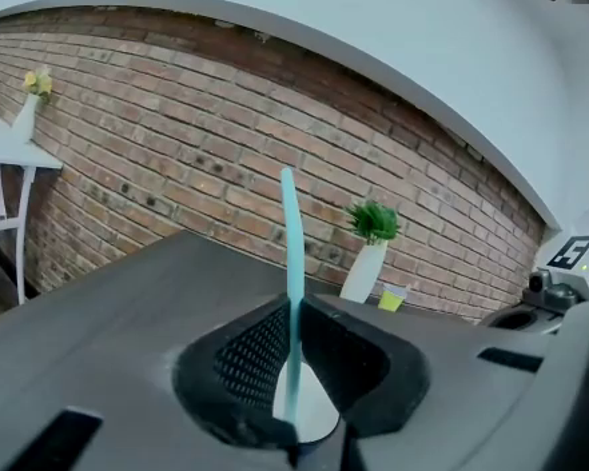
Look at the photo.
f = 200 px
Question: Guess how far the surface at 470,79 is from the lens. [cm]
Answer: Around 43.6 cm.

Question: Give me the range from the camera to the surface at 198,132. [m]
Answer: 0.537 m from the camera.

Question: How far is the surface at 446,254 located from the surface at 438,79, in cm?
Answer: Somewhere around 66.6 cm.

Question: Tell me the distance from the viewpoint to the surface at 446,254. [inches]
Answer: Depth: 28.6 in.

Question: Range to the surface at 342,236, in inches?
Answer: That's 25.8 in.

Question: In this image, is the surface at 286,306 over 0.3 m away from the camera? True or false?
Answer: False.

